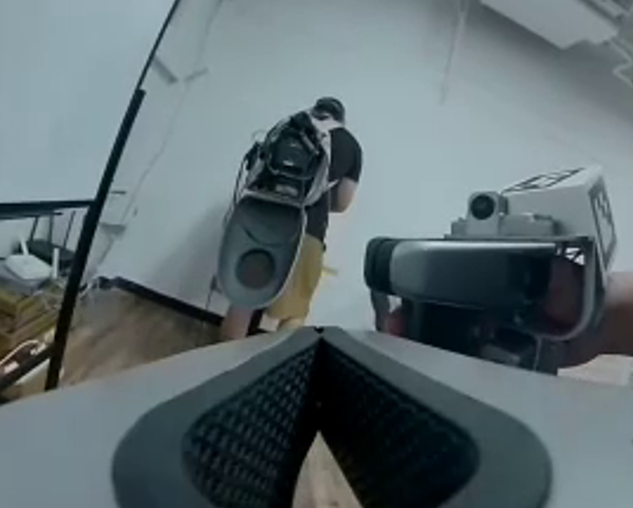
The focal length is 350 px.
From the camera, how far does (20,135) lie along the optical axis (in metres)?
0.482

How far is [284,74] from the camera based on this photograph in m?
2.227

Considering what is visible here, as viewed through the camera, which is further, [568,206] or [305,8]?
[305,8]

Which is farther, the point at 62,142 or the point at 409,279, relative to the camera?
the point at 62,142

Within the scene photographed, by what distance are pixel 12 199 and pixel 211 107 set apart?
6.328ft

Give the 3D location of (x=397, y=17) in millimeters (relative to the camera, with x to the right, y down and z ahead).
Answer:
(634, -1739, 2231)

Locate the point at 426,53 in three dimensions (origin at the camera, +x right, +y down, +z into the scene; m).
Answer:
(0.846, -1.465, 2.302)

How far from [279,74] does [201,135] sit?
69.4 centimetres

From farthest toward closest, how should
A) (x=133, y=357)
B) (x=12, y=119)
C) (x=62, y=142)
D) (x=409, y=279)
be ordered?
(x=133, y=357)
(x=62, y=142)
(x=12, y=119)
(x=409, y=279)

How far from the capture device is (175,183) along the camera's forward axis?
2288 millimetres

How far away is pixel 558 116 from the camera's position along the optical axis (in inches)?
98.56

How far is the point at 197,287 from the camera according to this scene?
242.9cm

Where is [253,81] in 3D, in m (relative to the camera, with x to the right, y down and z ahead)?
(-0.439, -1.166, 2.216)

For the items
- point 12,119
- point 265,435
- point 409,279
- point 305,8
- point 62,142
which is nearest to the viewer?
point 265,435

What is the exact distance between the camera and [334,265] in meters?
2.495

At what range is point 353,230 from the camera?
8.091 ft

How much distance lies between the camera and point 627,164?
8.746ft

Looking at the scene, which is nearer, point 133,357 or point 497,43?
point 133,357

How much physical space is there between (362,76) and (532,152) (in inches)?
59.79

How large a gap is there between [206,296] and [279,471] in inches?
97.21

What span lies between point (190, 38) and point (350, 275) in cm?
194.1

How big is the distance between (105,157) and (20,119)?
34.9 centimetres

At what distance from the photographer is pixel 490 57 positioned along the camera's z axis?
2.357m
